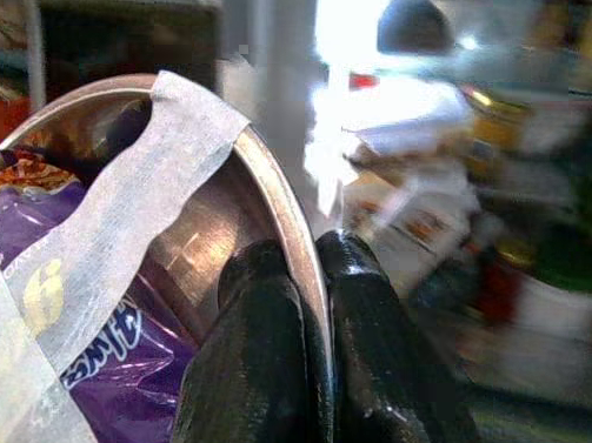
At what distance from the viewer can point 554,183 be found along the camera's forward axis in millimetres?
530

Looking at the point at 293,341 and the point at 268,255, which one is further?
the point at 268,255

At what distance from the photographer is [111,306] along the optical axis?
101mm

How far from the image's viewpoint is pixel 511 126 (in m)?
0.54

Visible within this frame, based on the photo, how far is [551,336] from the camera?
1.734ft

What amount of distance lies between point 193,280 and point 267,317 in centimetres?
6.2

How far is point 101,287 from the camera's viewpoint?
0.340ft

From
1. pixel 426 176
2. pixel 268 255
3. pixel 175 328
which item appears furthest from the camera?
pixel 426 176

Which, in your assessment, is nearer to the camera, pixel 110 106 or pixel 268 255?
pixel 268 255

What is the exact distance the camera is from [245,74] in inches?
12.72

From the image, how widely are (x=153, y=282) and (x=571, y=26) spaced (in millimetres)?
566

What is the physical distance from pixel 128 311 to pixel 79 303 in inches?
0.47

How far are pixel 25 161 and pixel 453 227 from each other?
421 millimetres

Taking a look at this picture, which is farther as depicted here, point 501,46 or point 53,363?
point 501,46

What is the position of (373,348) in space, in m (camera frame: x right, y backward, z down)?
(0.010, -0.063, 0.017)

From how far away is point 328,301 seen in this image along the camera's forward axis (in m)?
0.07

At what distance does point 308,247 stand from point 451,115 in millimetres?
452

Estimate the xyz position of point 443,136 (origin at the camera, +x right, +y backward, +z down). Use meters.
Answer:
(0.150, -0.494, -0.087)

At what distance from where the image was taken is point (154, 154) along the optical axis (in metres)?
0.11

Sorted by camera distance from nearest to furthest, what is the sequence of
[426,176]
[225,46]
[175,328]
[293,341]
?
[293,341]
[175,328]
[225,46]
[426,176]

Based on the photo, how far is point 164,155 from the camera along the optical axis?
0.11 meters

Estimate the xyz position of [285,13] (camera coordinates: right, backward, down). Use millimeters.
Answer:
(-8, -347, -152)

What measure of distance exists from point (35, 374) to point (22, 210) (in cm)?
5.1
